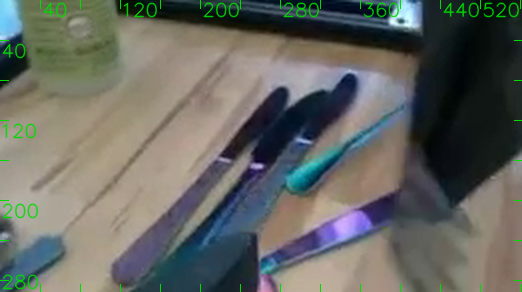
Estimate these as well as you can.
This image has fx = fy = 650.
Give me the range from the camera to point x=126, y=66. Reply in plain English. From the viewpoint of this photo, point x=126, y=66 is 56.0 centimetres away.
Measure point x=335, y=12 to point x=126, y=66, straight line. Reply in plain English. Point x=335, y=12 and point x=126, y=66 are 19.6 centimetres apart.
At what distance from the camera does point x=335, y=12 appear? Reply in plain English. In camera coordinates, point x=335, y=12 has a depth of 60.5 centimetres.
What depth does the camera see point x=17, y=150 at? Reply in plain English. The camera depth at point x=17, y=150 is 46.5 centimetres.
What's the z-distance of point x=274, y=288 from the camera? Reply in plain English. The camera's distance to point x=274, y=288 comes out to 34.3 centimetres.
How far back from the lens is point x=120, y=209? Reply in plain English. The z-distance from the camera to point x=120, y=209 is 40.9 centimetres.
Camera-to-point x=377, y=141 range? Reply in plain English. Point x=377, y=141 lies at roughly 46.2 centimetres from the camera.
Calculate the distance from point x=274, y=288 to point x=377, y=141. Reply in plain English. A string stretched from point x=274, y=288 to point x=377, y=141 would measure 16.3 centimetres.
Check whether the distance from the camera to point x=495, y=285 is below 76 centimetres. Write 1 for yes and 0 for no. 1
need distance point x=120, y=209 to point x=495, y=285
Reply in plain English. The actual distance between point x=120, y=209 and point x=495, y=285 is close to 22.7 centimetres.
